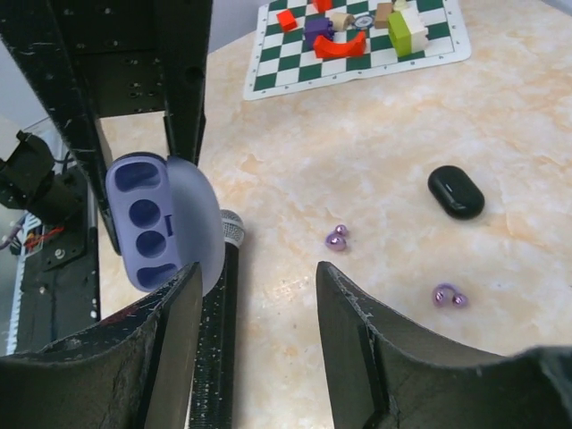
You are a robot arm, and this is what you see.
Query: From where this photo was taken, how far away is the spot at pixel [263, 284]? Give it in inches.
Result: Approximately 16.7 inches.
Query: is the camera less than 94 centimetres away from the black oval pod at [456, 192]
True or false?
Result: True.
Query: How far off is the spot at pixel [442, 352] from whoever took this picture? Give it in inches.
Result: Approximately 2.7 inches.
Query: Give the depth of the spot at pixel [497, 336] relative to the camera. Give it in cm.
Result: Approximately 33.5 centimetres.
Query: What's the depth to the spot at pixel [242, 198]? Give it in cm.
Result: Approximately 50.4 centimetres.
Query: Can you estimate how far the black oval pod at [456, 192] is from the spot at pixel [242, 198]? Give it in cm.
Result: Approximately 25.3 centimetres.
